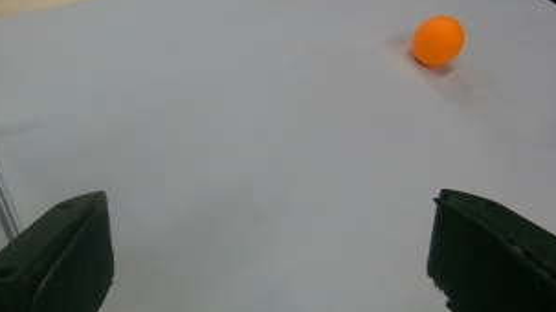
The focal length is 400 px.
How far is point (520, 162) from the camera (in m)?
0.297
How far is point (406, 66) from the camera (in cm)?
34.1
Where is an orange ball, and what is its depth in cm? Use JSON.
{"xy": [437, 41], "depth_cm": 32.4}
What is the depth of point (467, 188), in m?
0.273
